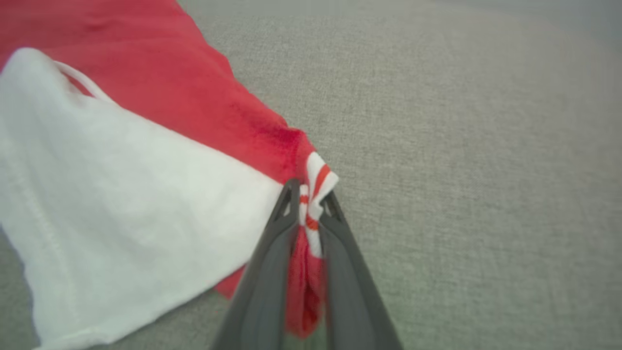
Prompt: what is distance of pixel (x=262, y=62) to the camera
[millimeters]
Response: Its depth is about 167 mm.

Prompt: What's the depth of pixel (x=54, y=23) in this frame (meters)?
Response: Around 0.153 m.

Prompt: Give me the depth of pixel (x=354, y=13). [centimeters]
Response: The camera is 23.0 cm from pixel (x=354, y=13).

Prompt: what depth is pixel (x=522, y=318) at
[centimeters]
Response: 8.3 cm.

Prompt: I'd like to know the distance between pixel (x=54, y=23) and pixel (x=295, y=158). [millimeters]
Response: My estimate is 197 mm.

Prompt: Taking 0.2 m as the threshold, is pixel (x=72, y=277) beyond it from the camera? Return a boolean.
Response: False

